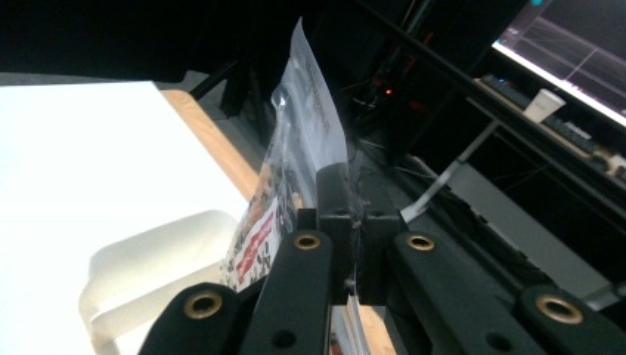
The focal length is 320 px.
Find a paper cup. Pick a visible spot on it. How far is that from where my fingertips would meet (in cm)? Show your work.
Where the fingertips would meet: at (337, 196), depth ≈ 11.2 cm
Paper cup: at (547, 102), depth ≈ 99.3 cm
Ahead = object depth − fingertip depth = 99.3 − 11.2 = 88.1 cm
Right of the fingertips ≈ 72.3 cm
Down from the fingertips ≈ -23.8 cm
Total distance = √(ahead² + right² + down²) = √(88.1² + 72.3² + (-23.8)²) = 116.4 cm
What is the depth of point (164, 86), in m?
1.432
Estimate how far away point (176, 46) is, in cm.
131.0
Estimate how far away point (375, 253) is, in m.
0.079
